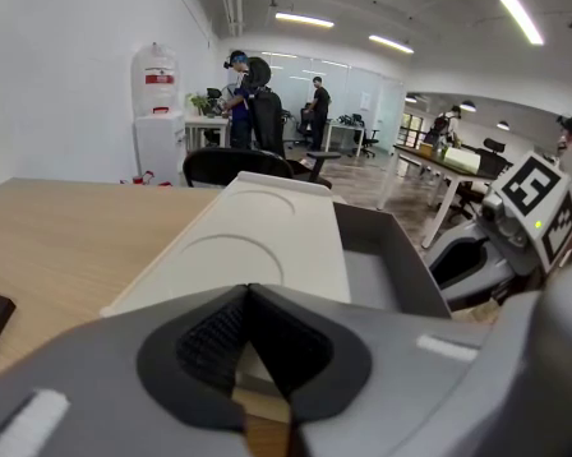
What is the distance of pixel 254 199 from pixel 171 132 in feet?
3.78

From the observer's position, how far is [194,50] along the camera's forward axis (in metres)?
1.66

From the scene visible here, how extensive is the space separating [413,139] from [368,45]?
8.750 ft

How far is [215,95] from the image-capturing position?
2.39 metres

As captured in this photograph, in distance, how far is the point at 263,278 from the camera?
135mm

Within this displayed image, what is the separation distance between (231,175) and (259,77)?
0.65 meters

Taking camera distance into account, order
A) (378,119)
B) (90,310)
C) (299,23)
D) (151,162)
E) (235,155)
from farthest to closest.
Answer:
(378,119) → (299,23) → (151,162) → (235,155) → (90,310)

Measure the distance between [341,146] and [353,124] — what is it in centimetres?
65.8

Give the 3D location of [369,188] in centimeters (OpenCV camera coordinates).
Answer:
(125.7, -56.1, 281.1)

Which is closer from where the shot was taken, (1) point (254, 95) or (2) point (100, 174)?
(2) point (100, 174)

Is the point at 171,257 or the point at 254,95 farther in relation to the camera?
the point at 254,95

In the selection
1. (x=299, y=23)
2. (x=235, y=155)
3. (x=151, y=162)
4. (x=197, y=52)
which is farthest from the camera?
(x=299, y=23)

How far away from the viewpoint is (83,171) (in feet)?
1.77

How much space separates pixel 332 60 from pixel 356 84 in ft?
2.88

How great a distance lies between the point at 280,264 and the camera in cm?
15.0

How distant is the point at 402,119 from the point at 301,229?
19.608ft

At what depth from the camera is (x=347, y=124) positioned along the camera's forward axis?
159.32 inches

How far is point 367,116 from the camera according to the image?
14.941 feet

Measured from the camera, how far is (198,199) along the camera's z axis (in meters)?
0.34

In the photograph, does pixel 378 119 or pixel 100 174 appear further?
pixel 378 119

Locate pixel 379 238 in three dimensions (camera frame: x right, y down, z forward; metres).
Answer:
(0.146, 0.017, 0.299)

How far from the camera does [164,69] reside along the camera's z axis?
0.77 metres

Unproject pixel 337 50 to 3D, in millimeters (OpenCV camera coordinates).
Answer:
(1505, -4149, 3493)
